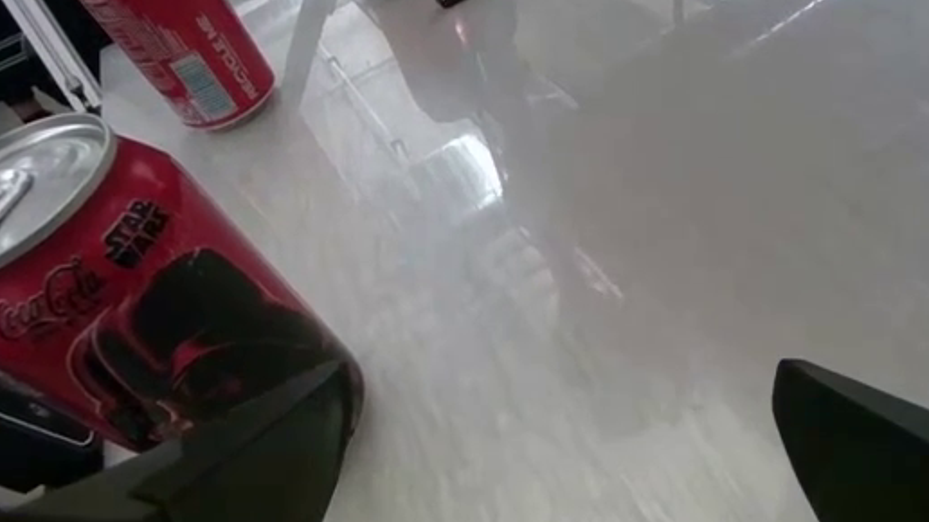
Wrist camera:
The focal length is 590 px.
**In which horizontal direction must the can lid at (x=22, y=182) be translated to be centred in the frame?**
Right.

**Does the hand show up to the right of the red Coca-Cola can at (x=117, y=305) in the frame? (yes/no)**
Yes.

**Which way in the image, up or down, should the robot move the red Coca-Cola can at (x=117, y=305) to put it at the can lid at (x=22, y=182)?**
Up.

